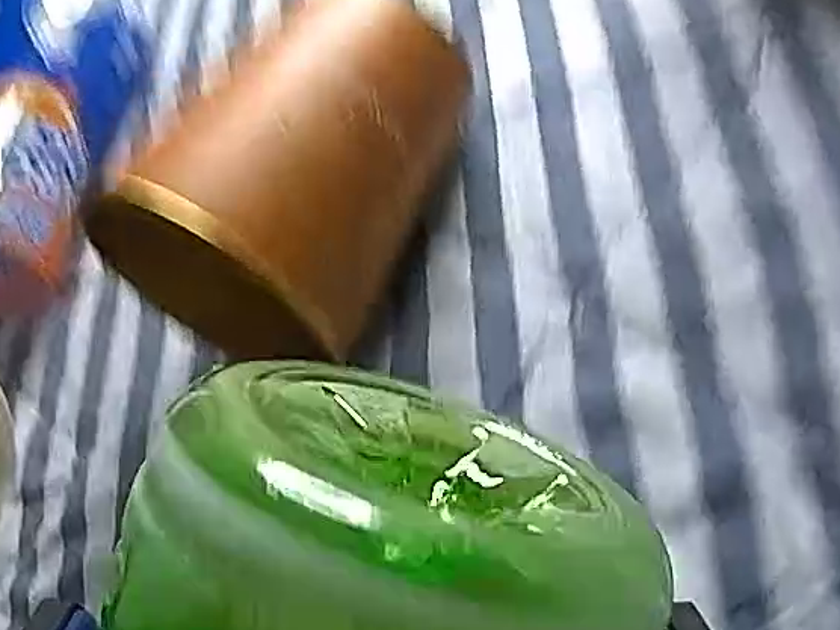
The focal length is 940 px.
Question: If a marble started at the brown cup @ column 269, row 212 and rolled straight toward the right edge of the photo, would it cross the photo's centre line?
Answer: yes

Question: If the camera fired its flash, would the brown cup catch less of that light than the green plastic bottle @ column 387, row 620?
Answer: yes

